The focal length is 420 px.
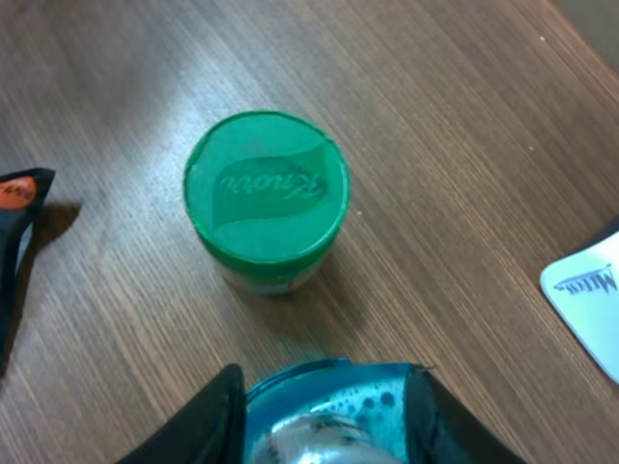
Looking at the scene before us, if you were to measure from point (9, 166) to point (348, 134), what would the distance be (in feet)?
0.66

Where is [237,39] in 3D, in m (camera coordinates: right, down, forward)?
(-0.048, -0.130, 0.283)

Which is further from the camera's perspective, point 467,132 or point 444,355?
point 467,132

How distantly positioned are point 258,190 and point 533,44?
26.9 cm

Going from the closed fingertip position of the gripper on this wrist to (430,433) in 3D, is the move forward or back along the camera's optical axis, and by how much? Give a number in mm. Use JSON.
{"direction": "back", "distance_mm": 24}

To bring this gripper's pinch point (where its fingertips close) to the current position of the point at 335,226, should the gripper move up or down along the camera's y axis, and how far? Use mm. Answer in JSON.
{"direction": "up", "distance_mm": 37}

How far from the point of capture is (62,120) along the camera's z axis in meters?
0.25

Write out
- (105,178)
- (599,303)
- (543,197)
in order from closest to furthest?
(599,303) < (105,178) < (543,197)

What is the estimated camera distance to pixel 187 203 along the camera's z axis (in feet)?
0.53

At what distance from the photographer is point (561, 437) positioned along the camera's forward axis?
0.754 ft

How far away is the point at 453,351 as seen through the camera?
238 mm

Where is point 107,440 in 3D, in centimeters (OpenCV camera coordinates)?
(-10.0, 10.3, 21.0)

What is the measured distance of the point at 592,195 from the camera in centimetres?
27.6

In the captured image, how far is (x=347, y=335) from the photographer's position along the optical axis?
23.5 cm

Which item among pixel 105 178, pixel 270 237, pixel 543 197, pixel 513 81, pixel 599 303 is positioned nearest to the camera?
pixel 270 237

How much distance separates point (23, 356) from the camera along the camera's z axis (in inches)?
8.55

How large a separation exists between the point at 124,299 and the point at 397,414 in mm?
180

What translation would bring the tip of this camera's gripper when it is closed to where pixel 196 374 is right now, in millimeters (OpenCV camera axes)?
(-62, 40, 127)

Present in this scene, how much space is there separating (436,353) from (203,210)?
15.7cm

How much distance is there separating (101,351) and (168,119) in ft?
0.46

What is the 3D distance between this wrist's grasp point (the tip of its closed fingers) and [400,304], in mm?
156

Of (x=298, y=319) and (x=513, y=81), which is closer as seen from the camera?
(x=298, y=319)

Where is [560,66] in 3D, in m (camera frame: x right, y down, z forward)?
(0.188, -0.124, 0.304)

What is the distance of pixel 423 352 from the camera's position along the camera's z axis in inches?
9.29

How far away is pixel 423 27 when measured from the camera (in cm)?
30.1

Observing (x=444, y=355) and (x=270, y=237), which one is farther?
(x=444, y=355)

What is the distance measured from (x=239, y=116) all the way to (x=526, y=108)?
0.22m
